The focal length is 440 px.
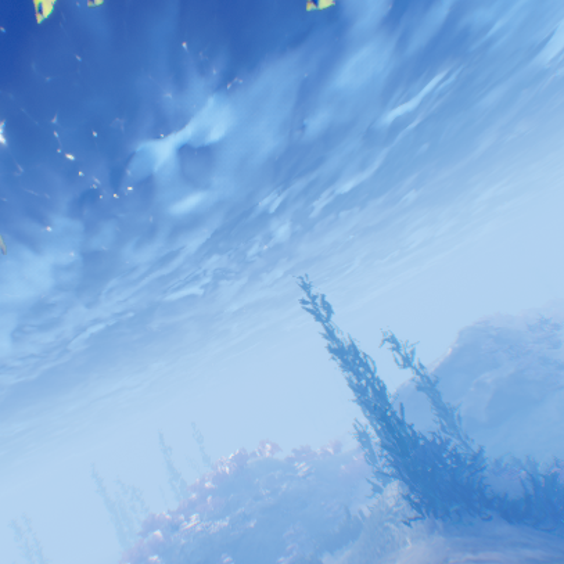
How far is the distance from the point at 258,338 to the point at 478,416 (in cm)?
3079

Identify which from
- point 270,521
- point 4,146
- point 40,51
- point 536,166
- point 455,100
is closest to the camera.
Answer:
point 40,51

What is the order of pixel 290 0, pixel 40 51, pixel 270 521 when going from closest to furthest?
pixel 40 51 → pixel 290 0 → pixel 270 521

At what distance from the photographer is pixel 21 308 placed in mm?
14689

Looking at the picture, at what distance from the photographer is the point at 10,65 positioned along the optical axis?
7055 millimetres

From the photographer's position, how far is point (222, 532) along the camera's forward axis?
60.9 ft

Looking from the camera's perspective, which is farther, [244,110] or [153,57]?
[244,110]

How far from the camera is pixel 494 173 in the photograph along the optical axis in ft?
109

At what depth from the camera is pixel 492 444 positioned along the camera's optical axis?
64.1ft

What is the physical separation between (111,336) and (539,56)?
2244 centimetres

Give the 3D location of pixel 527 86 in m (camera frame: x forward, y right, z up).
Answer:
(20.99, 10.45, 8.48)

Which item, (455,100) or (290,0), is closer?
(290,0)

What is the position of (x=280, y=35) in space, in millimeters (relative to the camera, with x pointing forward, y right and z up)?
(9965, -103, 5442)

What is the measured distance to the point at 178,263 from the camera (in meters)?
18.5

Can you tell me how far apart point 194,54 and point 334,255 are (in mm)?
23214

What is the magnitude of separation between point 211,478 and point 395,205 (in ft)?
61.7

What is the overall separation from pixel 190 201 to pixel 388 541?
442 inches

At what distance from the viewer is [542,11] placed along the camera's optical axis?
15527 mm

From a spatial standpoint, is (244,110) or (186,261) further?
(186,261)

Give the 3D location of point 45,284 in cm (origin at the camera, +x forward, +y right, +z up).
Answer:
(1411, -807, -9)

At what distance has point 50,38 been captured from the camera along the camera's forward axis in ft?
23.1

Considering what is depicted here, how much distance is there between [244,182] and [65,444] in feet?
158

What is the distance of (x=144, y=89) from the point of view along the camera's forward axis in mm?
9145
